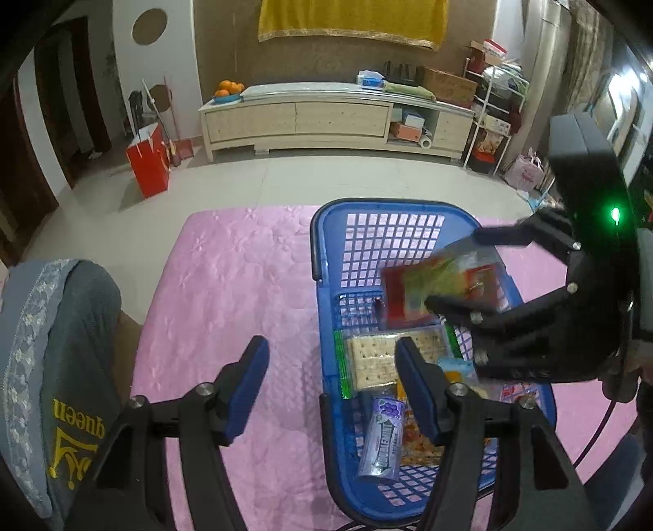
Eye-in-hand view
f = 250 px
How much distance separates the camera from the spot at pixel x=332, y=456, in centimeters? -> 11.0 cm
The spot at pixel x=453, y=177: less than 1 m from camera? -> no
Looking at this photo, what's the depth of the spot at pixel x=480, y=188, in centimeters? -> 135.8 cm
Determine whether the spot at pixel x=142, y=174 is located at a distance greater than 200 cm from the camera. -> no
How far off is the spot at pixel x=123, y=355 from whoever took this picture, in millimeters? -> 420 mm
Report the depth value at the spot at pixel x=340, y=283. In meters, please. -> 0.315 m
